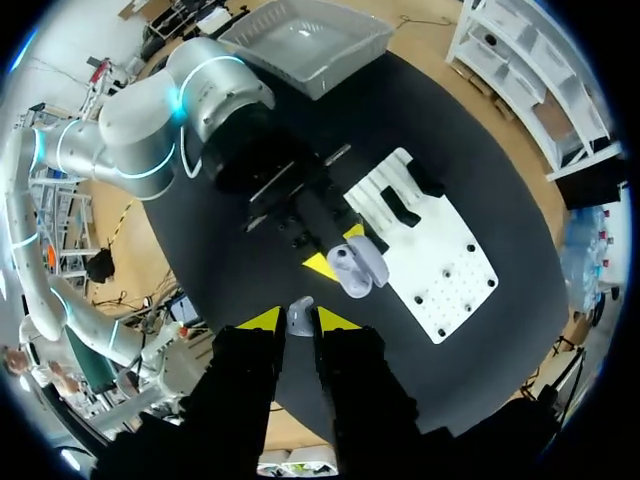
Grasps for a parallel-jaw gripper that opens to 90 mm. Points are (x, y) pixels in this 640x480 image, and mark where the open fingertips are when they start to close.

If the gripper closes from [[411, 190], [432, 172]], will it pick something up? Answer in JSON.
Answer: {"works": true}

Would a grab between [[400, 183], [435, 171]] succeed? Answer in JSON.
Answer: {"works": true}

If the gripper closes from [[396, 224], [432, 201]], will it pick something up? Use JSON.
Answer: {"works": false, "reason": "blocked"}

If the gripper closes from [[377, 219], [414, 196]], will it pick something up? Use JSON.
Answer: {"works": true}

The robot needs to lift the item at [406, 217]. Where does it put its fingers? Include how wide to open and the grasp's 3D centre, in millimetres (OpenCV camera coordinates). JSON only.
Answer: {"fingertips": [[386, 218], [407, 199]], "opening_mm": 43, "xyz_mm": [130, -36, 286]}

